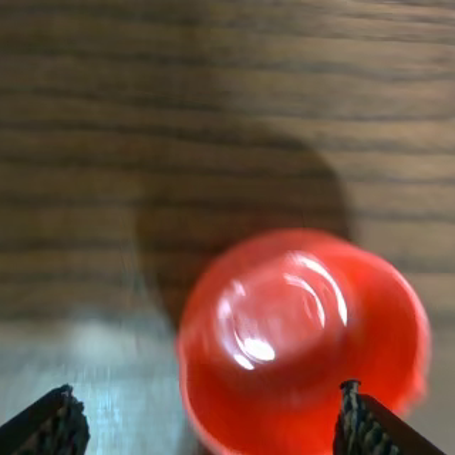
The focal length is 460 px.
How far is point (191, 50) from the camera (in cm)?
12.8
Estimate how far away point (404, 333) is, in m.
0.126
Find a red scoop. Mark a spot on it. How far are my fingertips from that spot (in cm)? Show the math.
Where the fingertips would meet: at (209, 420), depth ≈ 9.5 cm
Red scoop: at (303, 341), depth ≈ 13.9 cm
Ahead = object depth - fingertip depth = 13.9 - 9.5 = 4.4 cm
Right of the fingertips ≈ 2.8 cm
Down from the fingertips ≈ -0.8 cm
Straight-line distance = sqrt(ahead^2 + right^2 + down^2) = sqrt(4.4^2 + 2.8^2 + (-0.8)^2) = 5.3 cm
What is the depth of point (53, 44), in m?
0.121
